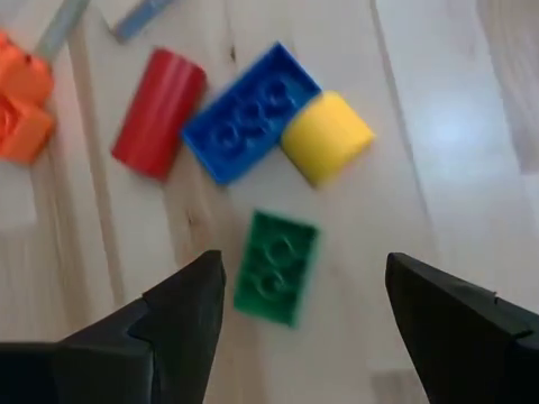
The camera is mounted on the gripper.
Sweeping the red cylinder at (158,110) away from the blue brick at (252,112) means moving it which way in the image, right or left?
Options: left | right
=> left
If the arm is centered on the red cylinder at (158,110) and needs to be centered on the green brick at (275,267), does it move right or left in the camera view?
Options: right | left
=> right
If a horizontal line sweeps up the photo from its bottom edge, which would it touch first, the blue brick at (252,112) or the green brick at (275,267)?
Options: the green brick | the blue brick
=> the green brick
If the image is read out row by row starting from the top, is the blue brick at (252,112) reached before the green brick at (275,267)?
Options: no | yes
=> yes
